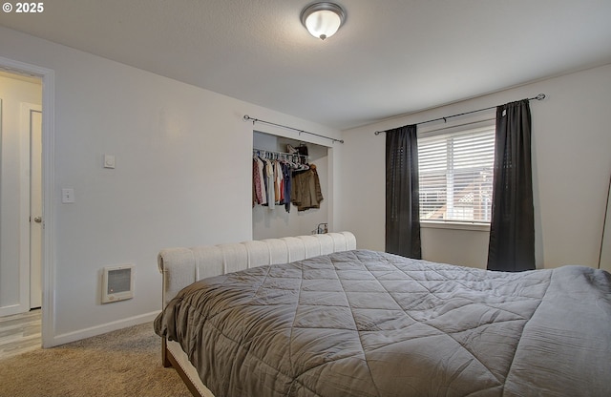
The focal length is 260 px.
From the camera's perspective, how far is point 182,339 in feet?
4.18

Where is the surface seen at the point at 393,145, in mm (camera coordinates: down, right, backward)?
(-703, 1172, -3467)

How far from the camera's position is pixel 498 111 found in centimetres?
264

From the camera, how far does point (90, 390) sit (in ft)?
4.72

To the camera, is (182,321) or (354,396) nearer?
(354,396)

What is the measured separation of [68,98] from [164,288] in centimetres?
174

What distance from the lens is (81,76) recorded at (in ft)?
6.78

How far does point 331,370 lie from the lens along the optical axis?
68 centimetres

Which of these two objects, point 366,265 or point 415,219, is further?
point 415,219

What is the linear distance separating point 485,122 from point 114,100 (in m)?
3.59

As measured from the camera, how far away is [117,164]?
2.22 metres

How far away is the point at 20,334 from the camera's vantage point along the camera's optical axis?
2088mm

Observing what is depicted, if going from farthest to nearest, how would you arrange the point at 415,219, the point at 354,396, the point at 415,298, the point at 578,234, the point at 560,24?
the point at 415,219, the point at 578,234, the point at 560,24, the point at 415,298, the point at 354,396

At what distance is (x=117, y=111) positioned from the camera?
2.23m

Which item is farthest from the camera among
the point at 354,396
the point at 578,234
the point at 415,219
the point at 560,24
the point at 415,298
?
the point at 415,219

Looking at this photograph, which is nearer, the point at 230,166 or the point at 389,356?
the point at 389,356

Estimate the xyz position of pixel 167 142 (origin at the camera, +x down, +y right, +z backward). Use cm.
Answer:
(-53, -132, -249)

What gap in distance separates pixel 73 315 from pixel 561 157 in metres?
4.30

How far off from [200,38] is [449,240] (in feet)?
10.3

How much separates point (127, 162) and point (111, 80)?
2.26 feet

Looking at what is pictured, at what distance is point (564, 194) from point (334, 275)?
235 cm

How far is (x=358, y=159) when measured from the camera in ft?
13.0

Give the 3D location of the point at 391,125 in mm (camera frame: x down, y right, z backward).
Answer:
(-999, 1182, -3574)
